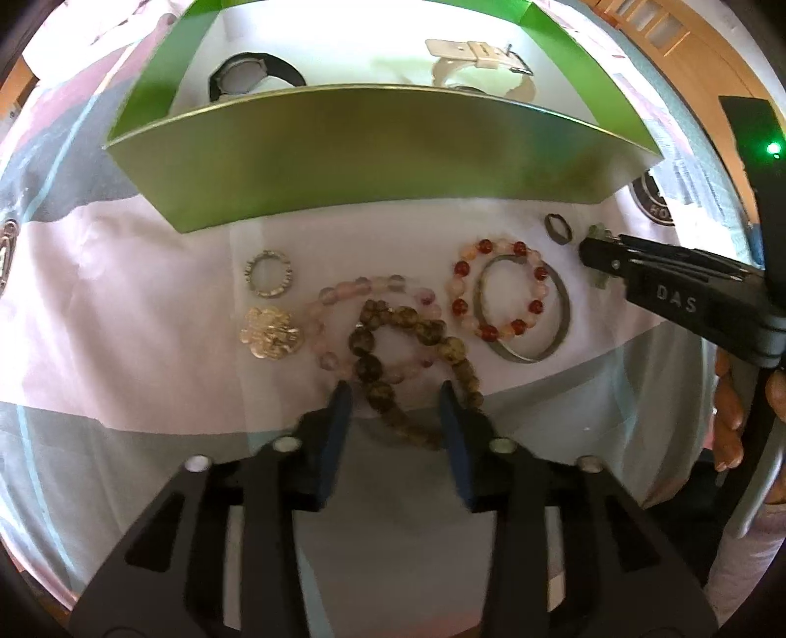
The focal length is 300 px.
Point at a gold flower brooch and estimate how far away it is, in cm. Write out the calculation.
Position in the image: (271, 333)
Edge pixels: (271, 359), (272, 307)
Size in pixels = sqrt((272 - 271)^2 + (359 - 307)^2) = 52 px
Real size: about 2.2 cm
Distance from the camera = focal length * real size / size in pixels = 300 * 2.2 / 52 = 12.7 cm
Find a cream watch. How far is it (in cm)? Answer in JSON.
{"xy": [470, 58], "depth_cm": 11.1}
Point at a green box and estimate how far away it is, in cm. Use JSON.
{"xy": [383, 152], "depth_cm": 10.5}
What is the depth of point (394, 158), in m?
0.110
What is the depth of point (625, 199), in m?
0.194
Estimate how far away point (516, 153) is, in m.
0.115
